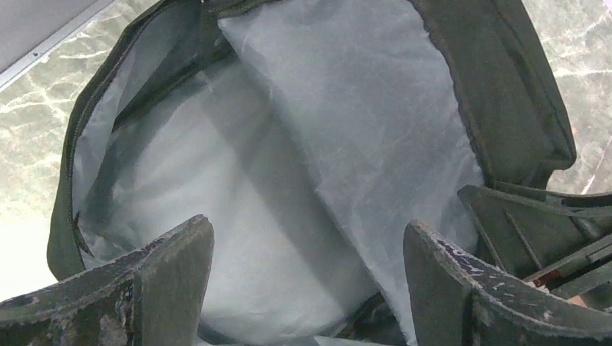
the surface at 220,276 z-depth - 35.8 cm
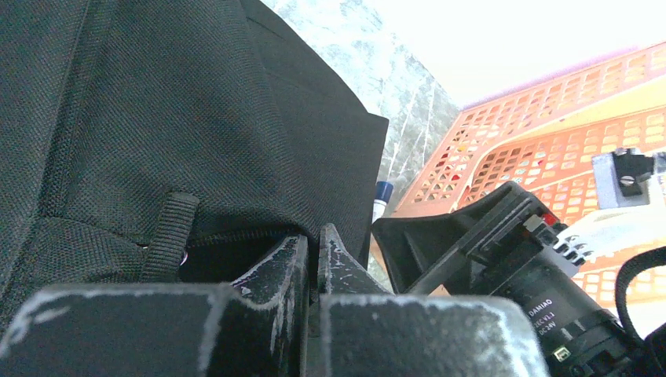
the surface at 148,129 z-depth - 13.5 cm
